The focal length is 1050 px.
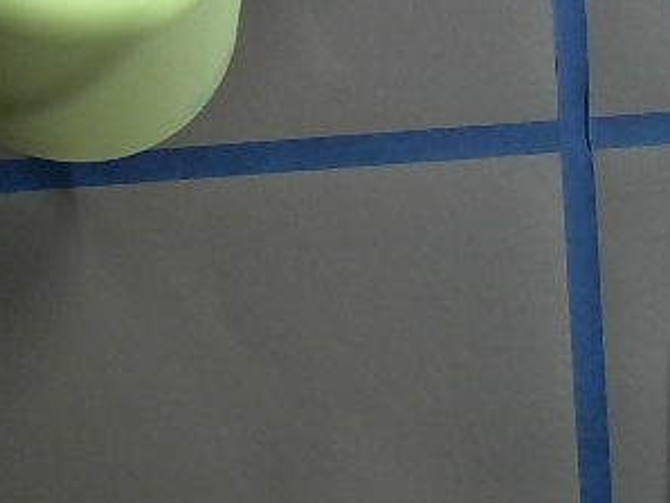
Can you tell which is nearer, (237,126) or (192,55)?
(192,55)

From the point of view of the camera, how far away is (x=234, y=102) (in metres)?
0.32

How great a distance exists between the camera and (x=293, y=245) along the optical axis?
318 millimetres

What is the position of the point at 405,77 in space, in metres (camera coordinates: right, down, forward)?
(0.021, -0.052, 0.317)

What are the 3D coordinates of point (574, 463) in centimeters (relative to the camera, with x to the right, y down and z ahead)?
(7.4, 6.6, 32.0)

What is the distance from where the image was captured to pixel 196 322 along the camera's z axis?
0.32 metres

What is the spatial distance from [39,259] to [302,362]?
86mm

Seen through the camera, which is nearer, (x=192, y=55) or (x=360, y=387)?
(x=192, y=55)

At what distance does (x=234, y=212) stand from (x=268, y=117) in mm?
30

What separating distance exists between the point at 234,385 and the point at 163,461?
0.107 ft

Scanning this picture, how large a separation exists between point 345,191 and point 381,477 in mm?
89

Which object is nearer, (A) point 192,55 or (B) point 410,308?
(A) point 192,55

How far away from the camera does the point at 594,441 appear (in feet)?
1.05

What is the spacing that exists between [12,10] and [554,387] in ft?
0.69

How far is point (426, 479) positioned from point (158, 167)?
0.13 meters

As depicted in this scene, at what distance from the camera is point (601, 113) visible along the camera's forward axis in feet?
1.04

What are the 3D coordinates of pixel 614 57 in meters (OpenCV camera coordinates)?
(0.084, -0.058, 0.318)

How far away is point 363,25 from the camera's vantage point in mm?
317

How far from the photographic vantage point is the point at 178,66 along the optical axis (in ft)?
0.63

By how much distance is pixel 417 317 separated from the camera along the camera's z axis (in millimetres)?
319

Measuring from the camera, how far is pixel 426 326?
0.32 meters
